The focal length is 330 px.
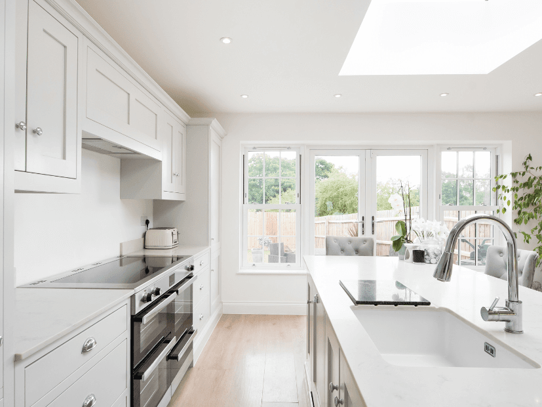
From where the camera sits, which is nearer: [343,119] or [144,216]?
[144,216]

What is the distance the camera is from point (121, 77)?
2.03m

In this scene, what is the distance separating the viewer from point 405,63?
115 inches

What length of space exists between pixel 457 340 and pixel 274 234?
3134mm

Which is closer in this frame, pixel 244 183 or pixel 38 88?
pixel 38 88

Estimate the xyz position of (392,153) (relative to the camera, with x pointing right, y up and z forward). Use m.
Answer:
(1.56, 0.64, 4.29)

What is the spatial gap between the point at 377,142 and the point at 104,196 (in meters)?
3.08

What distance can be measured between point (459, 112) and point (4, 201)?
4435mm

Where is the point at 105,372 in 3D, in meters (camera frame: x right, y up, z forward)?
(-0.69, -0.70, 1.37)

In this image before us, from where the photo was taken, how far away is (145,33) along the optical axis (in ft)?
7.14

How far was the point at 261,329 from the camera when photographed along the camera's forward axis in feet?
11.5

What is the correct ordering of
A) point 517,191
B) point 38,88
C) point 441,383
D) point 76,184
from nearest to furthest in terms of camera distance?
1. point 441,383
2. point 38,88
3. point 76,184
4. point 517,191

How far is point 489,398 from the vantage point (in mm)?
639

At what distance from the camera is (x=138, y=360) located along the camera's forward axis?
166 cm

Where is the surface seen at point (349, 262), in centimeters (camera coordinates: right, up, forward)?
(57, -43, 243)

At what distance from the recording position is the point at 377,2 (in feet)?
8.03

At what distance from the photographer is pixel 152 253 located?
284 centimetres

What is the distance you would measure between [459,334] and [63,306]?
150cm

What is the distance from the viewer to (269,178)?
13.9 ft

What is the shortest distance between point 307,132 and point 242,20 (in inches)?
83.3

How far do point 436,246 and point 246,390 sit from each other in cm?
167

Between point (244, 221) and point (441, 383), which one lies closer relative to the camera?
point (441, 383)

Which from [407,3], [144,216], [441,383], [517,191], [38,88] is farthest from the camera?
[517,191]
